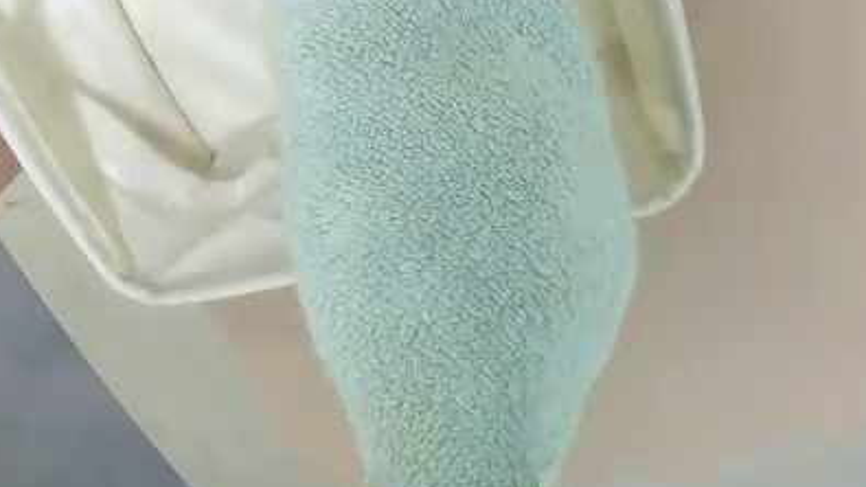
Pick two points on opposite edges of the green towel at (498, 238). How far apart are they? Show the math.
Actual span: about 6.5 cm
Endpoints: (298, 286), (629, 208)
Span in pixels = sqrt((629 - 298)^2 + (286 - 208)^2) = 340 px
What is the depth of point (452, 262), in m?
0.130
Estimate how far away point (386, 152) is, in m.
0.138
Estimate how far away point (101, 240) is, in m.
0.365
